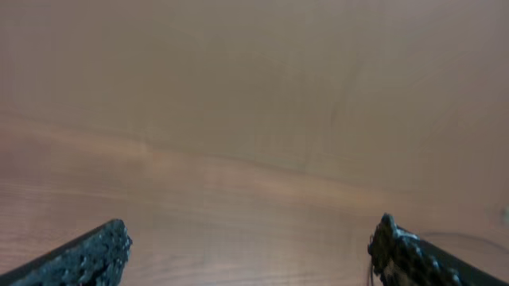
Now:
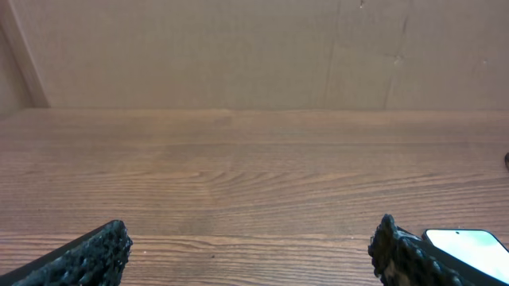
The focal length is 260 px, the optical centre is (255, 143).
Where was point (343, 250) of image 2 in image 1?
out of view
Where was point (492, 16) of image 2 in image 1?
[403, 125]
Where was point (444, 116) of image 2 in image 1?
[347, 194]
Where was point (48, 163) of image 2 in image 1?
out of view
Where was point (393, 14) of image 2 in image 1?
[325, 101]
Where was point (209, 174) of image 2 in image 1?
hidden
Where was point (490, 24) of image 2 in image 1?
[400, 130]
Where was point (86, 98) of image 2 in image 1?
out of view
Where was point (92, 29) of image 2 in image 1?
out of view
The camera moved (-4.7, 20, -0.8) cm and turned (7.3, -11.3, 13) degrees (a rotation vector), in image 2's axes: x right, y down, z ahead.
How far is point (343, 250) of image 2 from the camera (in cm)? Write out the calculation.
Same point in image 1: out of view, so can't triangulate
Depth by eye ≈ 28.1 cm
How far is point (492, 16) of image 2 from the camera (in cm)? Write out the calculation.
Same point in image 1: (403, 125)
Lens distortion: small
Without the rotation = (403, 125) rotated by (-7.3, 11.3, -13) degrees = (473, 114)
Disparity in y = 114 - 16 = 98 px
Pixels from centre = 114 - 143 = -29 px
Depth = (focal length × move down - pixels from centre × move ahead) / disparity = (260 × 20 - (-29) × (-0.8)) / 98 = (5200 - 23.2) / 98 = 5176.8 / 98 = 52.8 cm
